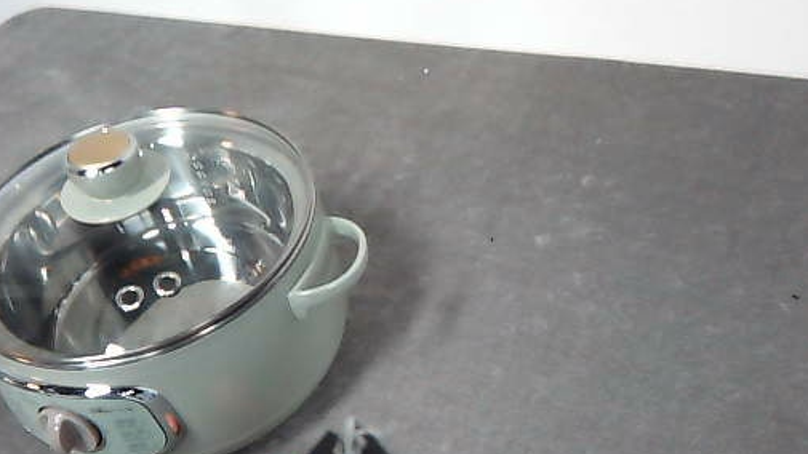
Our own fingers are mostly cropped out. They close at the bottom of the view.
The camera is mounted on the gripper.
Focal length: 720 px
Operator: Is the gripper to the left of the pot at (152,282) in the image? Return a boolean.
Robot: false
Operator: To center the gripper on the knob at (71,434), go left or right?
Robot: Going by the photo, left.
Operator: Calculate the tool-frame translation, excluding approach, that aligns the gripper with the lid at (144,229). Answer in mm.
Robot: The gripper should go 153 mm left and 65 mm down.
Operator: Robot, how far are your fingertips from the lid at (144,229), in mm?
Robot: About 432 mm.
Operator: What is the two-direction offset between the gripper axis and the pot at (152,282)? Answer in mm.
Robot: The in-plane displacement from the gripper axis to the pot at (152,282) amounts to 154 mm left and 109 mm down.
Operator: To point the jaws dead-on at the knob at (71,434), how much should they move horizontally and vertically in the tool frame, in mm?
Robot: You'd move 165 mm left and 149 mm down.
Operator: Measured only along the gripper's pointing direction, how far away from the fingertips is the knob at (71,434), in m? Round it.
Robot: 0.25 m forward.
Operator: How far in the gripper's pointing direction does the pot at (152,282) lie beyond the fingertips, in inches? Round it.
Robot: Close to 16 in.
